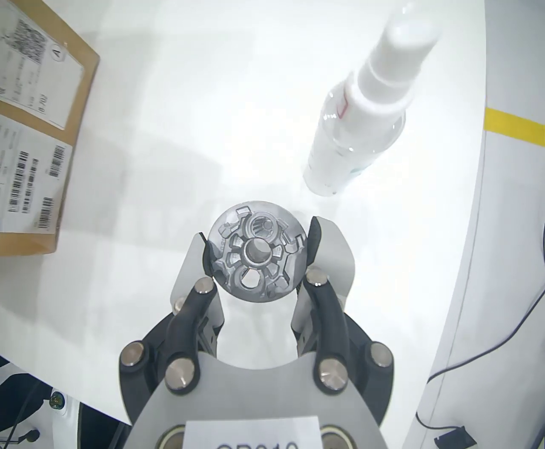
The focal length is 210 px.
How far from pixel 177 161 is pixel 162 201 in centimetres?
4.3

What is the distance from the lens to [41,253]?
0.665 feet

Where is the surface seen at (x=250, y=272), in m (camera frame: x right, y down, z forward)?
(-0.009, 0.025, 0.104)

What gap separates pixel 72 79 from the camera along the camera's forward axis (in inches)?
7.75

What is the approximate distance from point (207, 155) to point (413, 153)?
0.195 m

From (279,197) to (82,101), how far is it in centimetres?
24.7

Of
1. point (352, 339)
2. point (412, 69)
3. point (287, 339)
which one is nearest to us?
point (412, 69)

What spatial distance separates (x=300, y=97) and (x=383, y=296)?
0.656 feet

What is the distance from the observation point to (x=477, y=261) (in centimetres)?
73.1

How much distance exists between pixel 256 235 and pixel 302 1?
0.854 ft

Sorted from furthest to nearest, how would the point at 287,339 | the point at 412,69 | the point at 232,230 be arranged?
1. the point at 287,339
2. the point at 232,230
3. the point at 412,69

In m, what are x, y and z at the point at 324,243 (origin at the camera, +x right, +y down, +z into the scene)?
(0.027, 0.010, 0.096)

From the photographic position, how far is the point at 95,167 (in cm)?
21.3

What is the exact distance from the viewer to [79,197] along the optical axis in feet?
0.702

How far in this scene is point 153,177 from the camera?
0.206 m

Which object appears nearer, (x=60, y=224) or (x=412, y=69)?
(x=412, y=69)

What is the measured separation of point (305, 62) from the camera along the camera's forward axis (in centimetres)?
19.5

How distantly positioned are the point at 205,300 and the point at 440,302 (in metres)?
0.203

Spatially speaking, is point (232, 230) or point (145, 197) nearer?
point (232, 230)

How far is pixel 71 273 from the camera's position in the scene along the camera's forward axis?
0.214 metres

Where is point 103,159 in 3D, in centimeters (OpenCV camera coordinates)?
(-17.5, -6.8, 21.2)

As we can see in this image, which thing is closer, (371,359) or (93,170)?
(371,359)

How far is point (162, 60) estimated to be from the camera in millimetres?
208
